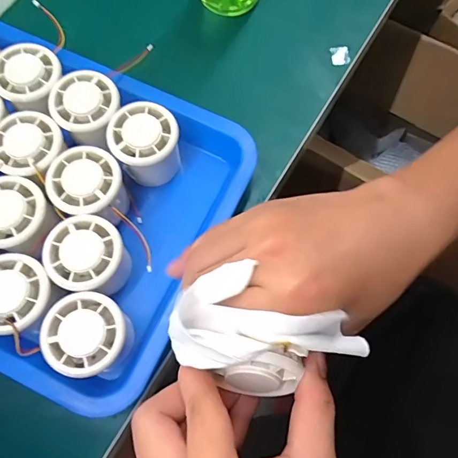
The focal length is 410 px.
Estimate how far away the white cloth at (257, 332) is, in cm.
20.3
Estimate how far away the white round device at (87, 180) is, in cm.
34.5
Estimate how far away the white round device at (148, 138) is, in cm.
35.9
